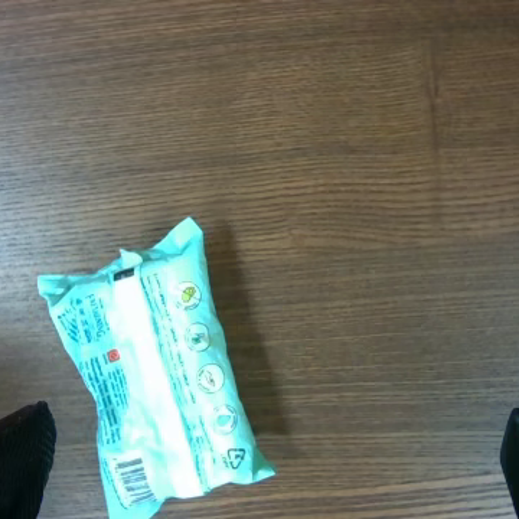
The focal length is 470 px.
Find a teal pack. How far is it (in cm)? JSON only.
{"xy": [133, 310], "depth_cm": 20.7}
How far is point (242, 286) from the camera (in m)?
0.235
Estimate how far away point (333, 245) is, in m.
0.234
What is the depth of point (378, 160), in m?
0.234
